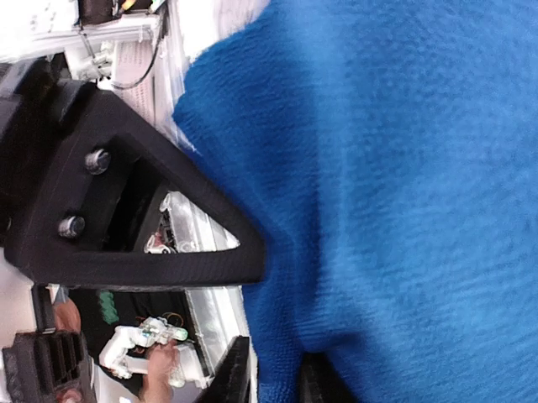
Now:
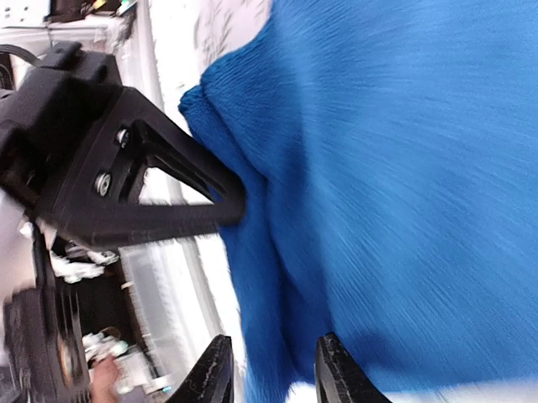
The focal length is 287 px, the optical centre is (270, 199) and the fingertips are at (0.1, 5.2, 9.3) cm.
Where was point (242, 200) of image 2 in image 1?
[260, 255]
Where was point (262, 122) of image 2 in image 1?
[271, 154]
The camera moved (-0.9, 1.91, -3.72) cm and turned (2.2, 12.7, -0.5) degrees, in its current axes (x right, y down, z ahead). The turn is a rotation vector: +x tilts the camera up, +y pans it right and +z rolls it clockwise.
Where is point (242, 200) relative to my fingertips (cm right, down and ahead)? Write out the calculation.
Same point in image 1: (260, 255)
Lens distortion: small
Corrected for the turn = (260, 255) rotated by (-2.2, -12.7, 0.5) degrees = (194, 268)
Parallax in y = 268 − 200 = 68 px
Pixels from centre = 268 − 199 = 69 px
Depth = (focal length × move down − pixels from centre × move ahead) / parallax = (287 × 1.91 − 69 × (-3.72)) / 68 = (548.17 − (-256.68)) / 68 = 804.85 / 68 = 11.8 cm
Right of the camera = (x − centre x) × depth / focal length = (242 − 270) × 11.8 / 287 = -1.2 cm
Down from the camera = (y − centre y) × depth / focal length = (200 − 199) × 11.8 / 287 = 0.0 cm
Offset = (right, down, depth) − fingertips = (-1.2, 0.0, 11.8) − (0.1, 5.2, 9.3) = (-1.3, -5.2, 2.5) cm
Would the fingertips close on that exact spot? no
